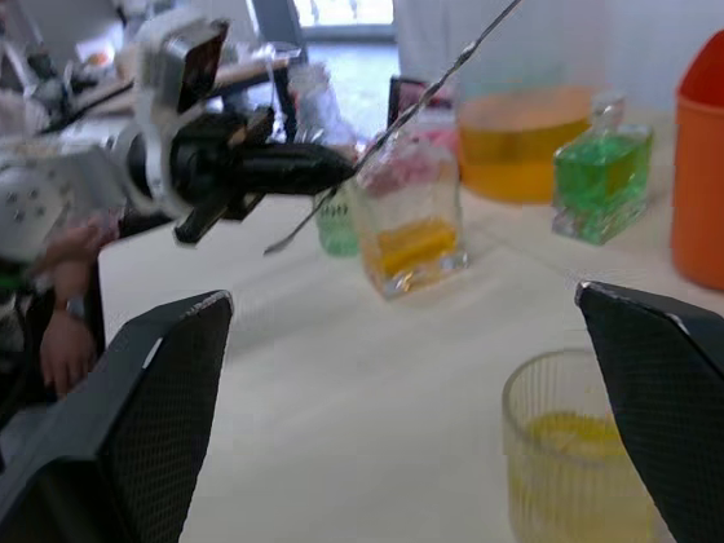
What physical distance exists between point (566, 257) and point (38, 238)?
435 millimetres

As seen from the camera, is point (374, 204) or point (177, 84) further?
point (374, 204)

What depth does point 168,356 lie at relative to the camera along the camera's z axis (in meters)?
0.070

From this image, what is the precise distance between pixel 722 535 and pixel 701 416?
0.049 feet

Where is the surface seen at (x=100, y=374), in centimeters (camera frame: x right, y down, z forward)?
(-3.3, 1.3, 6.4)

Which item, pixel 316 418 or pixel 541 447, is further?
pixel 316 418

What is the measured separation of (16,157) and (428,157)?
0.303 m

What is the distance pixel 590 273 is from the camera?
1.478ft

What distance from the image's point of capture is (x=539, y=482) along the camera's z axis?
8.68 inches

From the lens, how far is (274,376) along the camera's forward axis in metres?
0.408

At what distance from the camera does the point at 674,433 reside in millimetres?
74

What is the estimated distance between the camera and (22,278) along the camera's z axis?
354mm

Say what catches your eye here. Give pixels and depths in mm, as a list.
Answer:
- person (67, 347): 945 mm
- square bottle (416, 230): 458 mm

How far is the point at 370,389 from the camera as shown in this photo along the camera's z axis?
378mm

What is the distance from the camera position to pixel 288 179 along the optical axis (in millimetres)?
307

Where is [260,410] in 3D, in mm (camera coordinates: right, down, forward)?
(-76, 103, 378)

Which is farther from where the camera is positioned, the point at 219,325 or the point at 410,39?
the point at 410,39

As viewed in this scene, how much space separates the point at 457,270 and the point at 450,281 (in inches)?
0.55
